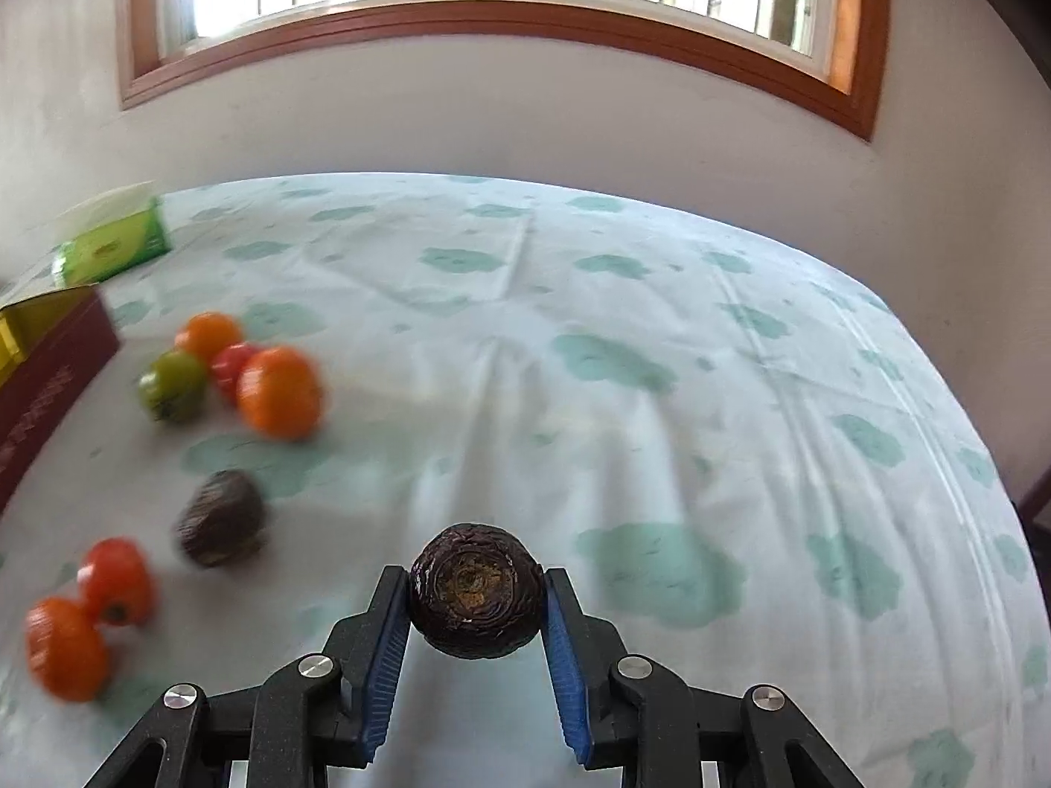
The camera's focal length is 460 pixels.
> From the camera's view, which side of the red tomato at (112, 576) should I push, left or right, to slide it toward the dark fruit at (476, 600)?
Left
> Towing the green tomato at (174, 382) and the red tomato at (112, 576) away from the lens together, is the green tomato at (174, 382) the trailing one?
No
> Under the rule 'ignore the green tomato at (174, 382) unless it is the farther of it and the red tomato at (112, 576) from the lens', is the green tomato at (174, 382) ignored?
No
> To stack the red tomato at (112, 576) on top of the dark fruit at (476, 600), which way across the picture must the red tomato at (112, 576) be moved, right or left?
Right
